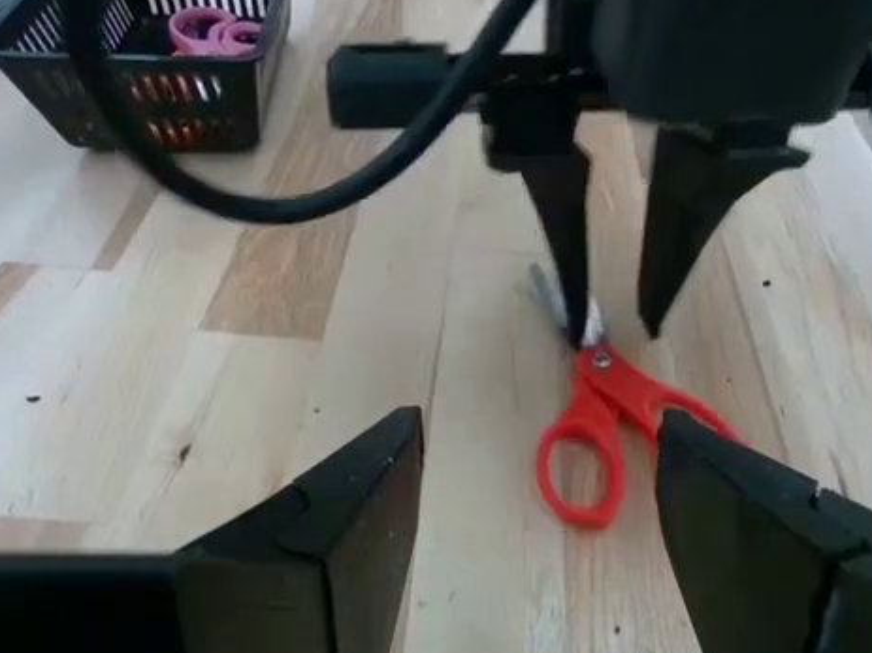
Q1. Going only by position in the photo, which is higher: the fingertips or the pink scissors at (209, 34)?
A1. The pink scissors at (209, 34).

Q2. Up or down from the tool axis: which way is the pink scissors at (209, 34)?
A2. Up.

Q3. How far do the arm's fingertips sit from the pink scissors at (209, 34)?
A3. Around 340 millimetres.

